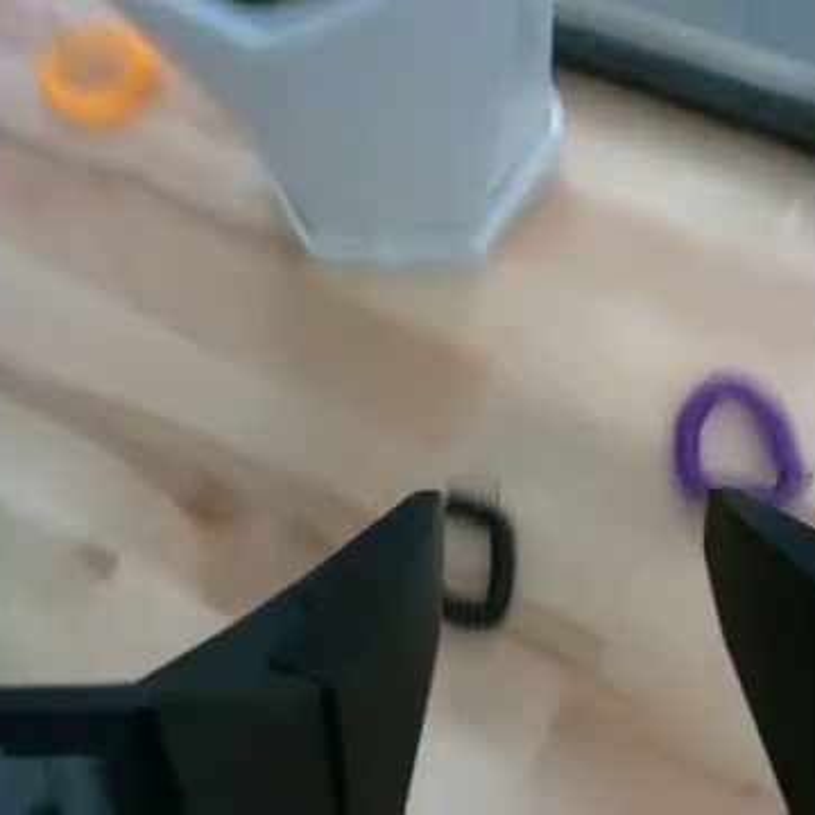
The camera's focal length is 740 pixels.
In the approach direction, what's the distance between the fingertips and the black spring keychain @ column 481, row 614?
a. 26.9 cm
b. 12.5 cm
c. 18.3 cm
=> b
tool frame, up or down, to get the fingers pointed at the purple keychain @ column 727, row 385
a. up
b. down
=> b
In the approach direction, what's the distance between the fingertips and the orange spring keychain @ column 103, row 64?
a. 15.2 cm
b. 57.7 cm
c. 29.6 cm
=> c
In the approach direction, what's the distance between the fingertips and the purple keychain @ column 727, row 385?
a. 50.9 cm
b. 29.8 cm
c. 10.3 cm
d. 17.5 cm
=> d
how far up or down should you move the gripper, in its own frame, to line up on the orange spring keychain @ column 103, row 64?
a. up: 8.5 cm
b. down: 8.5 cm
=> a
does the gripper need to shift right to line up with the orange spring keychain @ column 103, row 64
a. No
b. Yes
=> a
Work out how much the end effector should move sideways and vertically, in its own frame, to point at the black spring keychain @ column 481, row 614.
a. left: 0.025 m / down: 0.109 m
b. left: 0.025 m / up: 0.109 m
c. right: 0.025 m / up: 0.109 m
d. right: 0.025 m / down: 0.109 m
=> a
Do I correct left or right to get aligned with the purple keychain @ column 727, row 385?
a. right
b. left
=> a
